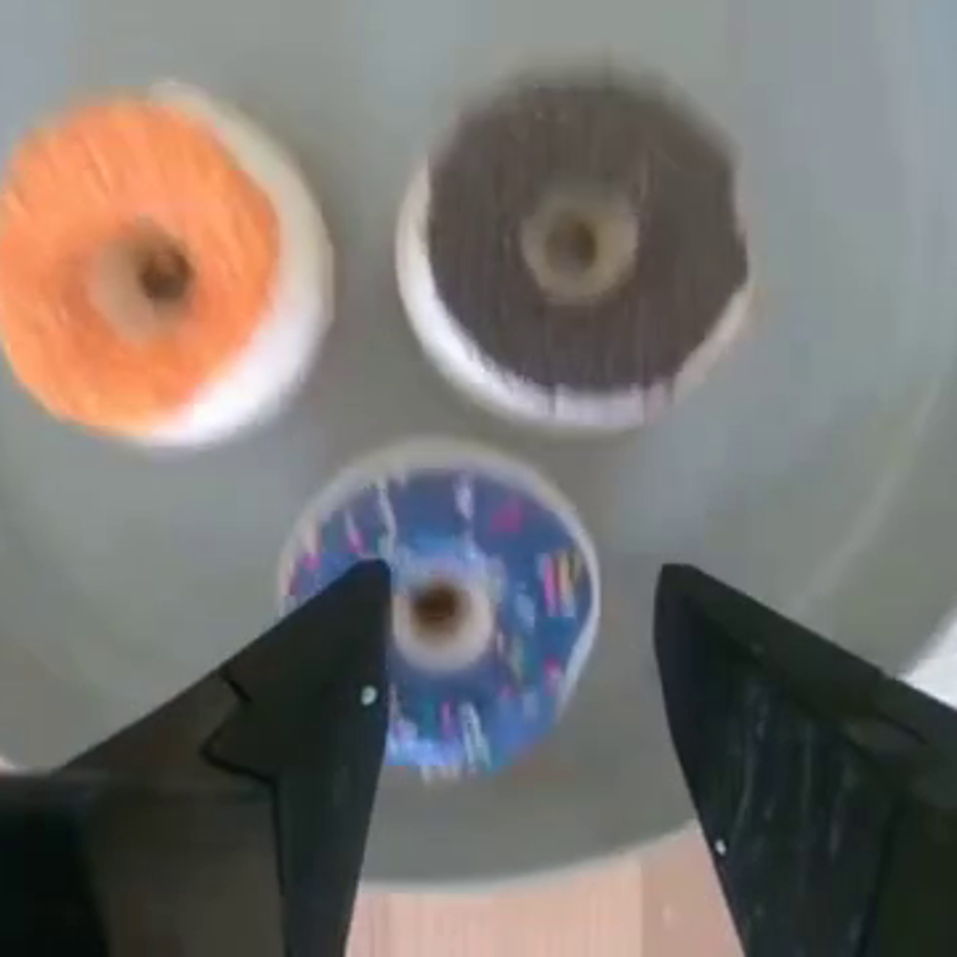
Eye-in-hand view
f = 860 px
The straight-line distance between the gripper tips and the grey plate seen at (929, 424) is 7 cm.
